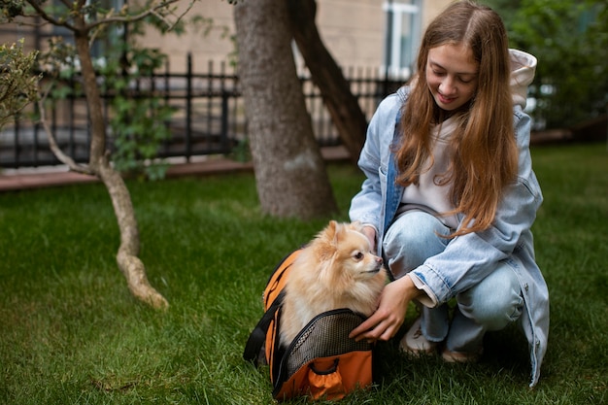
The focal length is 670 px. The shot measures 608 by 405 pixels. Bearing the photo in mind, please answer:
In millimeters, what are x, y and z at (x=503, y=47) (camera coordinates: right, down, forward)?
(682, -531, 2285)

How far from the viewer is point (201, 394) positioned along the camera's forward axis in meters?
2.32

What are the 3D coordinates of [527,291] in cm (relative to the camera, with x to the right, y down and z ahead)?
(80, 32, 240)

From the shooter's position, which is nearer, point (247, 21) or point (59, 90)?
point (247, 21)

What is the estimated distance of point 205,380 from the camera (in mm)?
2424

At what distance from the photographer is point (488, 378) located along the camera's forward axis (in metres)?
2.50

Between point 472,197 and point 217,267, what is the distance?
167 centimetres

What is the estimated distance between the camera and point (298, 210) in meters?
4.75

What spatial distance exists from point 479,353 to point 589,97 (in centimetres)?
1047

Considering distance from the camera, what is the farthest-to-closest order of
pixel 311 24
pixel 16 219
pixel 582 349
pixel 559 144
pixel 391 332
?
pixel 559 144
pixel 311 24
pixel 16 219
pixel 582 349
pixel 391 332

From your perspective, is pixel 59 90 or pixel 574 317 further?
pixel 59 90

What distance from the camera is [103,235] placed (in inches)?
167

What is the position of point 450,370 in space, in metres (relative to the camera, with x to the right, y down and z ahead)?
(0.55, 0.63, 2.52)

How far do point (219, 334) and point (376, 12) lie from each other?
10904 mm

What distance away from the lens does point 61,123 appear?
26.8ft

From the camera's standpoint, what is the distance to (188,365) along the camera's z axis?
8.39 feet

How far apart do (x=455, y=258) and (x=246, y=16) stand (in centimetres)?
286

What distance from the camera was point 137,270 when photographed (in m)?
3.29

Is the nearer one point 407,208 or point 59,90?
point 407,208

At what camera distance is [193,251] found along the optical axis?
12.9 ft

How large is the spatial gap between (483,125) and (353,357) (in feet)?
3.00

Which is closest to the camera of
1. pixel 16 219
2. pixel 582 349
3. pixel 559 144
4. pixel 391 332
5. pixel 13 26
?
pixel 391 332

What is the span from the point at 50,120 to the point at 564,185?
5.76m
